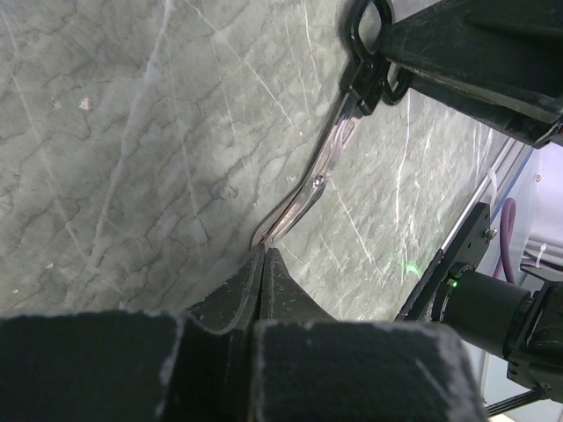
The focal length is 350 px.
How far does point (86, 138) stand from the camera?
0.099 metres

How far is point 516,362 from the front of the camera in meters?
0.254

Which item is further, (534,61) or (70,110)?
(534,61)

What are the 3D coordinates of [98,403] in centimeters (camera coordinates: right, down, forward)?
(-1.5, 1.6, 2.9)

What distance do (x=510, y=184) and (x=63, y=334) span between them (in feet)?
1.574

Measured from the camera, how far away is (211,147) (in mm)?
128

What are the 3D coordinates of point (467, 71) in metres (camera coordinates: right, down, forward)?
(0.074, -0.056, 0.135)

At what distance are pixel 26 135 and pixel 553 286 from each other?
0.353 m

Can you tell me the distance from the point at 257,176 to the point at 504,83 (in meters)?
0.101

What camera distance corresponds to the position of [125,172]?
109 millimetres

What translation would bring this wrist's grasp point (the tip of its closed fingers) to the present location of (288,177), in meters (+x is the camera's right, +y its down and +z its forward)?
(0.010, -0.034, 0.010)

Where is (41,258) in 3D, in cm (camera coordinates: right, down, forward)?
(-6.9, 1.3, 9.9)

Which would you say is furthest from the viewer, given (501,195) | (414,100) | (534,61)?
(501,195)

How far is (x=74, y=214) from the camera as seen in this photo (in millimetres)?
102

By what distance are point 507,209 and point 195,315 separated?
1.429 feet

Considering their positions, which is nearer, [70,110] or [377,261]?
[70,110]

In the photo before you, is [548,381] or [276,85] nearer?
[276,85]

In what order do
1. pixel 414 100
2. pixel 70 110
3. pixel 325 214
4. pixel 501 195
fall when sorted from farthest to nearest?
pixel 501 195 > pixel 414 100 > pixel 325 214 > pixel 70 110

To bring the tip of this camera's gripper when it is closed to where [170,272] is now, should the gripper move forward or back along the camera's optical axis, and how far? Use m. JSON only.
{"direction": "back", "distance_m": 0.021}

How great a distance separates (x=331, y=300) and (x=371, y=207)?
0.062 metres

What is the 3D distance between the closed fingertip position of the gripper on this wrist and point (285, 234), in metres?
0.021

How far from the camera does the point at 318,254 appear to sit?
0.189 metres

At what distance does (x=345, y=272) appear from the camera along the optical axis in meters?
0.211

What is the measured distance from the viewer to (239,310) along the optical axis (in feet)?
0.263

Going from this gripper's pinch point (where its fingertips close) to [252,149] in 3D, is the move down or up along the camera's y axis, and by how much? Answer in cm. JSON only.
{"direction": "up", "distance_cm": 4.4}

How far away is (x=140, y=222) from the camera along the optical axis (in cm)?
11.7

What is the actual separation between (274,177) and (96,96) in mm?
76
